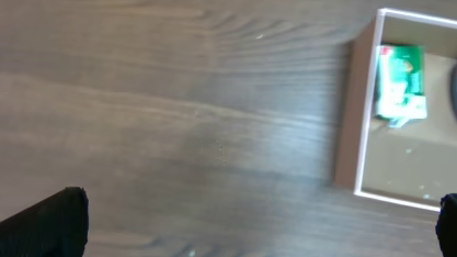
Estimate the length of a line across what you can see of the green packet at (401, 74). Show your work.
True size ≈ 9.4 cm
Edges: (401, 46), (401, 124)
Size in pixels = 124 - 46 = 78 px
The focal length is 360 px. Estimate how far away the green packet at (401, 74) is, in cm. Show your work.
Depth = focal length * true size / size in pixels = 360 * 9.4 / 78 = 43.4 cm
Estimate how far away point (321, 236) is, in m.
0.414
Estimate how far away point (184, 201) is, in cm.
41.9
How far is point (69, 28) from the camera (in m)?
0.459
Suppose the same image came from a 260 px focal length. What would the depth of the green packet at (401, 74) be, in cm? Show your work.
Depth = focal length * true size / size in pixels = 260 * 9.4 / 78 = 31.3 cm
